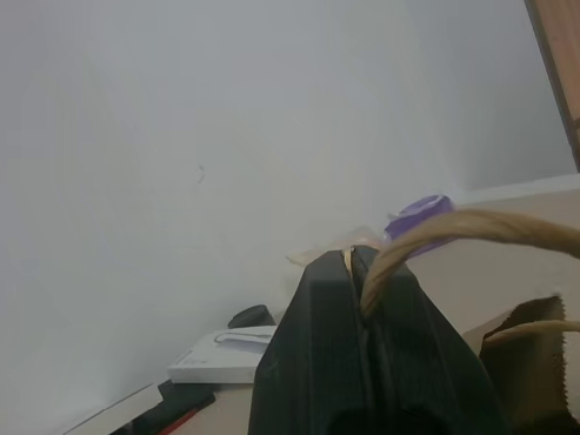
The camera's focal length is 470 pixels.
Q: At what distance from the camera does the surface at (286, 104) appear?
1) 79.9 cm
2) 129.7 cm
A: 1
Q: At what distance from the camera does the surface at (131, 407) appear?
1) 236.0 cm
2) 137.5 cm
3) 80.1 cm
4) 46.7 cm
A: 4
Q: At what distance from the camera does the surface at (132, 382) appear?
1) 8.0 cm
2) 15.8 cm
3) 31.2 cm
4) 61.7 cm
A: 4
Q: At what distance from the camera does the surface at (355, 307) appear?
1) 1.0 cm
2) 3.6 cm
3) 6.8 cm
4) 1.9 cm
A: 3
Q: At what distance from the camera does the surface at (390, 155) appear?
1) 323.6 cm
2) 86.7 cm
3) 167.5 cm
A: 2
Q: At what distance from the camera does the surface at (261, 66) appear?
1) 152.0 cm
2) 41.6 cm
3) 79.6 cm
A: 3
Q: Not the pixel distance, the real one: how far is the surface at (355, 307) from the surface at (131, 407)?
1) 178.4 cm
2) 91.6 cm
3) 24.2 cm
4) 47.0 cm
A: 4
